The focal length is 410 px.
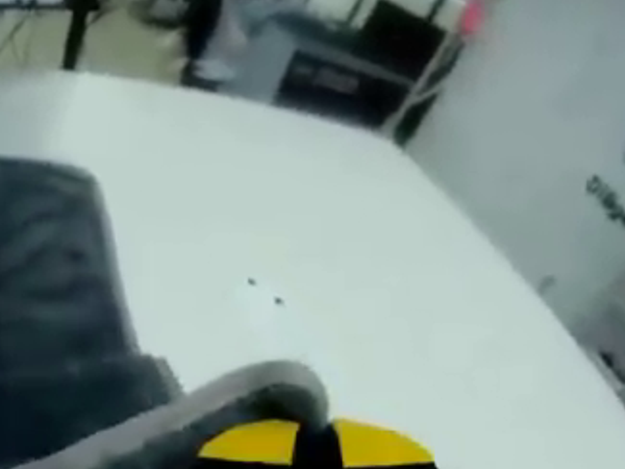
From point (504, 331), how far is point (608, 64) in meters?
2.208

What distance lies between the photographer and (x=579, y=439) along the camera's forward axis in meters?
0.435

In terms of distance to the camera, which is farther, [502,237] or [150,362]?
[502,237]

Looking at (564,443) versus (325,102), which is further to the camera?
(325,102)

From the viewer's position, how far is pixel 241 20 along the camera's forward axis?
2.263 m

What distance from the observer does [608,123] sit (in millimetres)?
1836

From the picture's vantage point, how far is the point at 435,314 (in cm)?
51.6

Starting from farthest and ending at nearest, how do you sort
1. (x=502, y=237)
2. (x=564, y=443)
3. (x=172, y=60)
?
(x=172, y=60)
(x=502, y=237)
(x=564, y=443)

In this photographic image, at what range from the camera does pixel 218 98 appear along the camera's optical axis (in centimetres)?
74.1

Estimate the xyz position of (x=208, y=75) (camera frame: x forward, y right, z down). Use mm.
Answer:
(2278, -624, -958)

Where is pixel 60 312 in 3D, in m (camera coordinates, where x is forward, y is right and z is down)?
(0.270, -0.196, 0.061)

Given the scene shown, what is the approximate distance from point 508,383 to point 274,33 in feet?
7.067

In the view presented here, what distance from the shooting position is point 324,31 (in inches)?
90.18

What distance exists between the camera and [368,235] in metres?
0.592

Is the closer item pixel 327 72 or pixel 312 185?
pixel 312 185

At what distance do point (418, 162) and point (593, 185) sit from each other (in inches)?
48.89

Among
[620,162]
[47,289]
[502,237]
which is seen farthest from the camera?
[502,237]

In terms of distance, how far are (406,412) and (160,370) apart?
0.759 feet

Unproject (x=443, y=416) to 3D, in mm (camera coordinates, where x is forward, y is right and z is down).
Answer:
(377, 135, 187)

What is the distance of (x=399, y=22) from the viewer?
329.3 cm

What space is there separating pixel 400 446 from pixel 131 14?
4862 millimetres

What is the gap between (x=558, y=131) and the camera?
2.078m

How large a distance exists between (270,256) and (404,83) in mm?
2357
